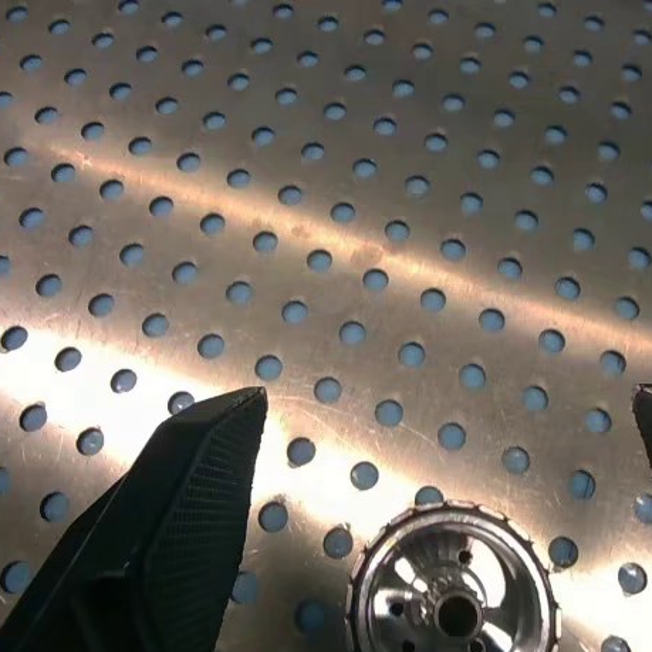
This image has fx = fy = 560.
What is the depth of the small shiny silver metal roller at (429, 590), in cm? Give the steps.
Actual span ~ 3.8 cm
Edge pixels: (348, 590), (551, 592)
Span in the image = sqrt((551 - 348)**2 + (592 - 590)**2) = 203 px
Distance = focal length * actual span / span in the image = 560 * 3.8 / 203 = 10.5 cm
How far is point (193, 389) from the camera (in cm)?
14.1
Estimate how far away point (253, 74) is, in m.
0.175
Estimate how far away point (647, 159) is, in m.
0.170
